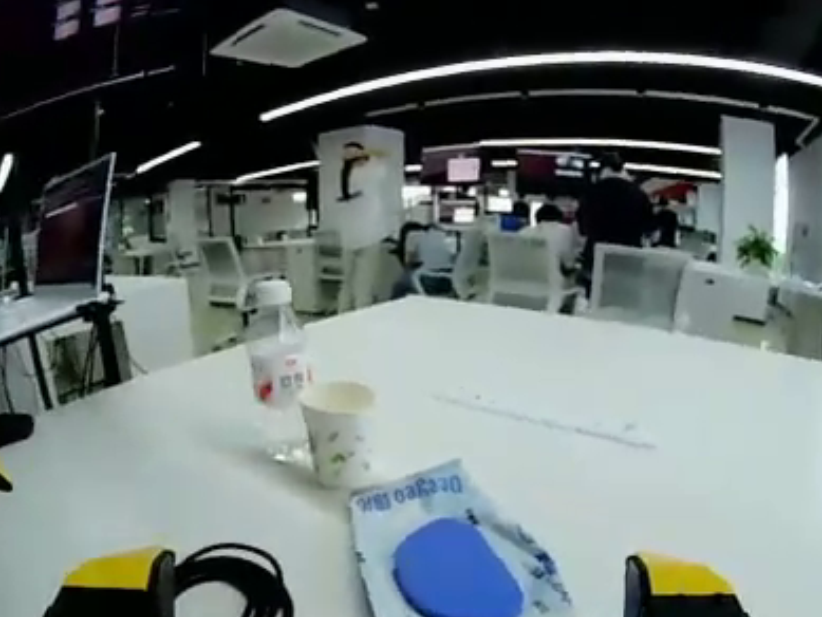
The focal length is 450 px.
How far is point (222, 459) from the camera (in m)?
0.442
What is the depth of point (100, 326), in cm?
78.6
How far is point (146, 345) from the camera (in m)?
1.919
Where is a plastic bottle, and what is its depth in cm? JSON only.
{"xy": [275, 343], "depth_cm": 40.7}
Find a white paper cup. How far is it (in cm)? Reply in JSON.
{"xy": [332, 455], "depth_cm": 38.1}
